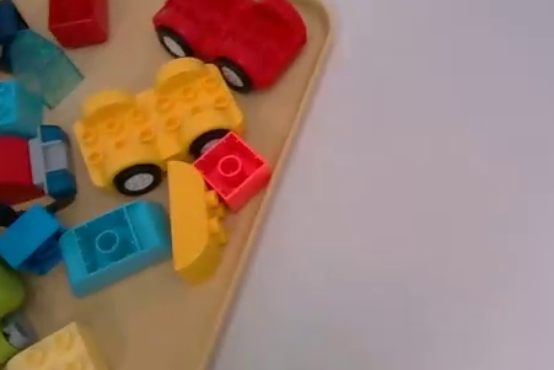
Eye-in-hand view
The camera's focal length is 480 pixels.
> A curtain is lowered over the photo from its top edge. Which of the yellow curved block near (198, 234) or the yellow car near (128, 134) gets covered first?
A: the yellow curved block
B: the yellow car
B
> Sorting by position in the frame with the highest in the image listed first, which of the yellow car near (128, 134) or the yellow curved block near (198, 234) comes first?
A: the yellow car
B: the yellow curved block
A
